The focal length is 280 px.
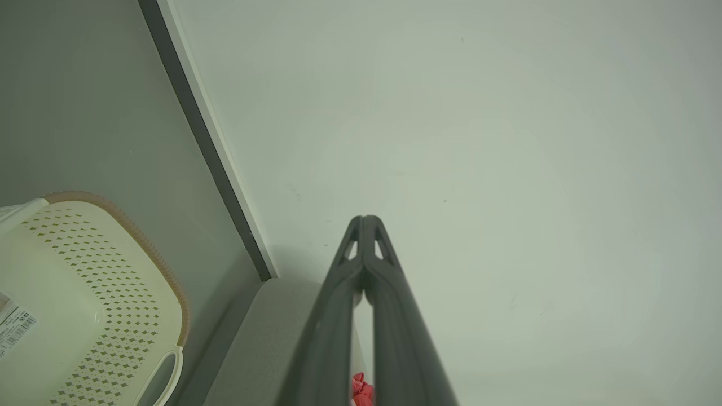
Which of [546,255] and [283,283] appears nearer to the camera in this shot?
[546,255]

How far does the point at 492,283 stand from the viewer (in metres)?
0.801

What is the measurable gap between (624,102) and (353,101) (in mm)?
548

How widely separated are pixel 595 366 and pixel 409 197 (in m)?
0.929

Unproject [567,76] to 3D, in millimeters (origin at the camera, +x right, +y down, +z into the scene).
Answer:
(394, -270, 519)

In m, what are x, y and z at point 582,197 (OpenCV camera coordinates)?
(0.515, -0.042, 0.637)

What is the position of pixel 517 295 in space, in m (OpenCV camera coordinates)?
(0.455, 0.239, 0.811)

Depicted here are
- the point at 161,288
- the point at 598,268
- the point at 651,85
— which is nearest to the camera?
the point at 161,288

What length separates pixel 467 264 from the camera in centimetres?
78.0

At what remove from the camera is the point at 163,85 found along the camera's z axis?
61.9 centimetres

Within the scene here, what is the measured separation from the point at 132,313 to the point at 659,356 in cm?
145.3

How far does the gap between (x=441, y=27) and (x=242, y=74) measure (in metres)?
0.422

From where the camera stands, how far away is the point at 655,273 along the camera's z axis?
2.271 feet

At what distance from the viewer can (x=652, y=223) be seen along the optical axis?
2.064 feet

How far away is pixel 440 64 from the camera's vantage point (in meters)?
0.539

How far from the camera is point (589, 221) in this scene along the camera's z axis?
2.171 ft

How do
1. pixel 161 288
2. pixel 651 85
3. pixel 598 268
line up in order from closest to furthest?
pixel 161 288
pixel 651 85
pixel 598 268

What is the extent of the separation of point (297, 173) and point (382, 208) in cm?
23.7

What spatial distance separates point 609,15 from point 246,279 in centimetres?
107.1

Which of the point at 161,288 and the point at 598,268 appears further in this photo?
the point at 598,268

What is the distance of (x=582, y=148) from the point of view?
0.582m

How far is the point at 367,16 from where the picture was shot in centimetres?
51.4

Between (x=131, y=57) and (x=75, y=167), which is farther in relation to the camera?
(x=131, y=57)
